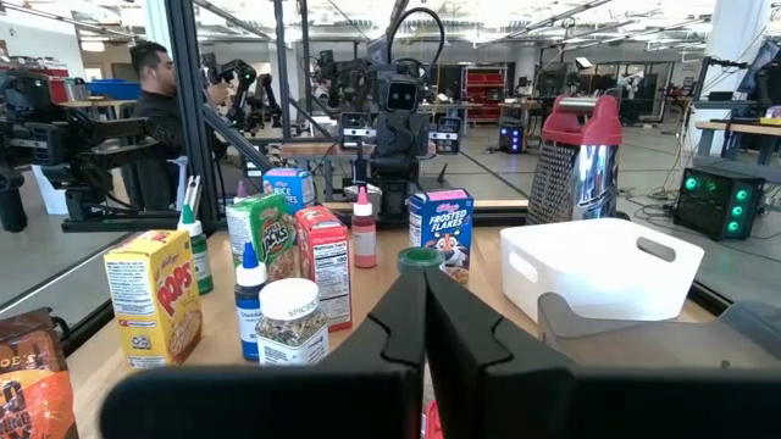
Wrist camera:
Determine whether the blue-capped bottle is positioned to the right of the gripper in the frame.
no
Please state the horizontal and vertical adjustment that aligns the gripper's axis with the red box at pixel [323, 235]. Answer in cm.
left by 7.7 centimetres, down by 10.3 centimetres
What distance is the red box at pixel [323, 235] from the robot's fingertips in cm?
about 30.3 centimetres
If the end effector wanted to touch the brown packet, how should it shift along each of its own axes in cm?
left by 23.3 centimetres, down by 13.6 centimetres, forward by 9.8 centimetres
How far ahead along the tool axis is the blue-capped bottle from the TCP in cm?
about 23.2 centimetres
